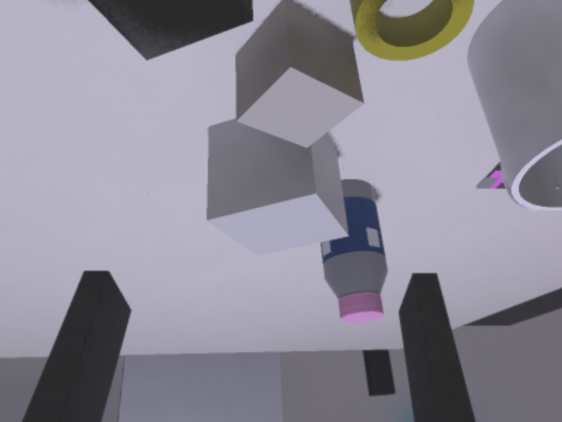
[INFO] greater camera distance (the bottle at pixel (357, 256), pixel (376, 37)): bottle at pixel (357, 256)
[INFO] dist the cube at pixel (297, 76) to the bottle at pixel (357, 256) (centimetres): 16.4
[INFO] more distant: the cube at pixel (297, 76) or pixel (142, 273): pixel (142, 273)
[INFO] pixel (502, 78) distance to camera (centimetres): 19.6
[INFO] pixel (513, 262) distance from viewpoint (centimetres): 54.7
